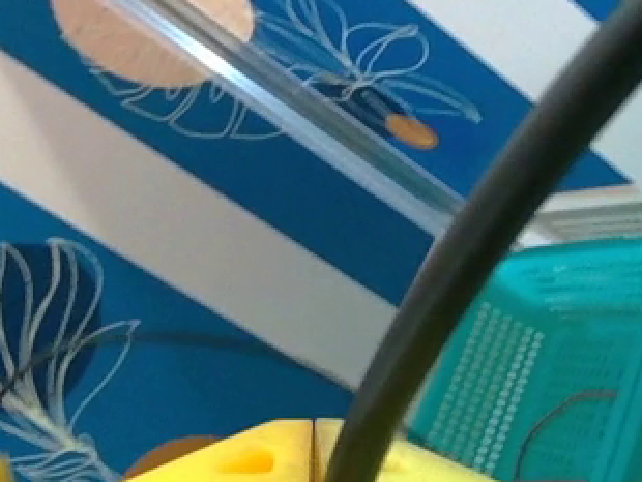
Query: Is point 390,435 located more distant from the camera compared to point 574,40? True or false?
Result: false
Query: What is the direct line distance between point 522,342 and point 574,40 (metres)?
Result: around 0.404 metres
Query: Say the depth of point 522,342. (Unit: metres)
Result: around 0.889 metres
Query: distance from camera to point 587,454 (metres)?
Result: around 0.775 metres
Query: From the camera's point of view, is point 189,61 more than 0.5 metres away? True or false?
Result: true
